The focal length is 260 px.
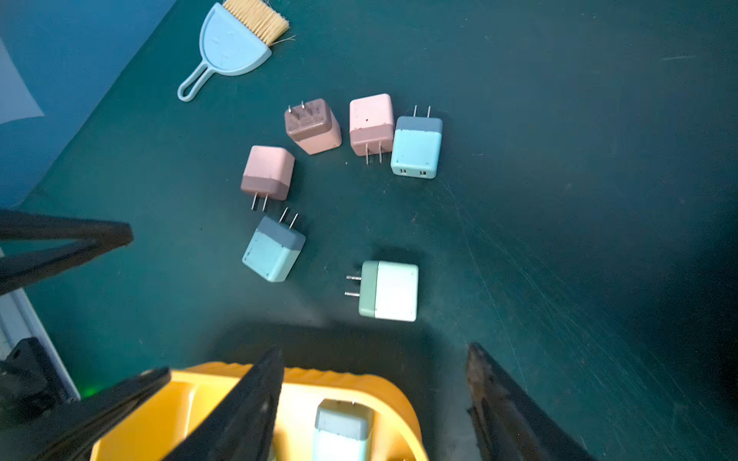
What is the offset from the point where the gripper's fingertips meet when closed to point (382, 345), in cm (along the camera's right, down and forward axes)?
(1.2, 5.0, 12.7)

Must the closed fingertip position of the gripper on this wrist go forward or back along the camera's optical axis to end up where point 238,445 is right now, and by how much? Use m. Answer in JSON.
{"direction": "back", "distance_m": 0.025}

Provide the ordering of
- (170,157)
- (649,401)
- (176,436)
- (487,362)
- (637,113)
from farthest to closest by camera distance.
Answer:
(170,157) → (176,436) → (637,113) → (649,401) → (487,362)

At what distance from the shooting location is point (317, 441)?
190 millimetres

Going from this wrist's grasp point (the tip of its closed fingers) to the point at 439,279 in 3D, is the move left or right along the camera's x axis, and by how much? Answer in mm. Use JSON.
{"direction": "right", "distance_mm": 61}

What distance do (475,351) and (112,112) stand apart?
509mm

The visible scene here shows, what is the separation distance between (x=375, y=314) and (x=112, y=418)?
14.8 cm

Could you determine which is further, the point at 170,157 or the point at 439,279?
the point at 170,157

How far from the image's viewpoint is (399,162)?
226 millimetres

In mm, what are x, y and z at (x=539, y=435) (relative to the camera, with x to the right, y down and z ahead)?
(40, 47, 61)

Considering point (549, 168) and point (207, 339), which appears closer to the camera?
point (549, 168)

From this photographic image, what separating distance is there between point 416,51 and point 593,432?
0.337m

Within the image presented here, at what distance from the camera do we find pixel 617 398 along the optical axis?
183mm

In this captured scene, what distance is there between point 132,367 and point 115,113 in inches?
12.30

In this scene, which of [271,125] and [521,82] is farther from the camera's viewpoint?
[271,125]

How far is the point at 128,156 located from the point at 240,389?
1.303ft

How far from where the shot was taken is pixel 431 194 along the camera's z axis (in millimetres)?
240

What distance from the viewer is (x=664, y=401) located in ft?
0.582

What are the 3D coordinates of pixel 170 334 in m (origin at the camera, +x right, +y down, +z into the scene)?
(-0.204, 0.112, 0.267)

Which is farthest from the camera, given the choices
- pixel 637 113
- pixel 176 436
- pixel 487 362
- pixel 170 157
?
pixel 170 157

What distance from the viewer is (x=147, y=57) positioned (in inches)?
14.54

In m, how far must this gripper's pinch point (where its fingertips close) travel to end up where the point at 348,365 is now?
0.147

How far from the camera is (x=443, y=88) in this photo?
260 millimetres

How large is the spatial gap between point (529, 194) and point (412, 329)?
0.147 meters

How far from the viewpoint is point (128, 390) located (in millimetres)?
103

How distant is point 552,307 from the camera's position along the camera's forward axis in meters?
0.202

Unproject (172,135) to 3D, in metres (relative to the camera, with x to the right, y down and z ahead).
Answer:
(-0.246, -0.099, 0.325)
